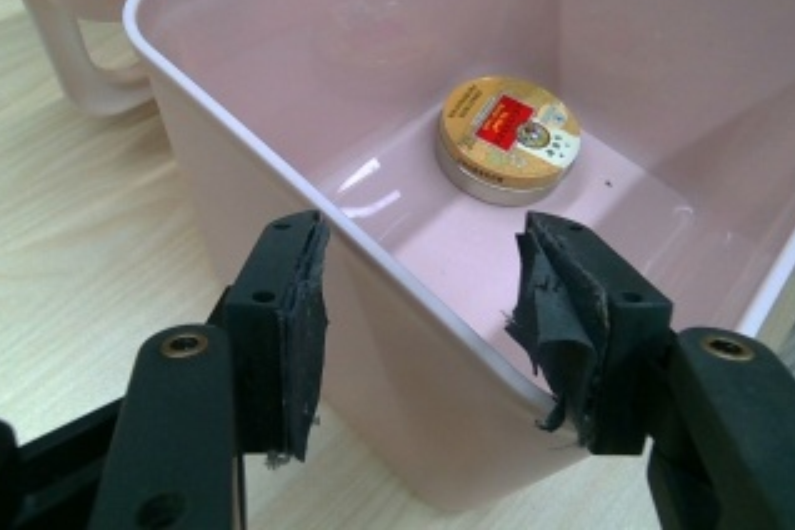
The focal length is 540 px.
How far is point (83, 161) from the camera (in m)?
0.265
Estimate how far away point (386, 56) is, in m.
0.245
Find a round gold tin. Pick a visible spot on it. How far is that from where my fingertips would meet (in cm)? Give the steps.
Where the fingertips would meet: at (423, 266), depth ≈ 11.4 cm
Round gold tin: at (508, 138), depth ≈ 26.3 cm
Forward = object depth − fingertip depth = 26.3 − 11.4 = 14.9 cm
Right of the fingertips ≈ 5.4 cm
Down from the fingertips ≈ -5.2 cm
Straight-line distance = √(forward² + right² + down²) = √(14.9² + 5.4² + (-5.2)²) = 16.7 cm
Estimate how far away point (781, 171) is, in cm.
23.4
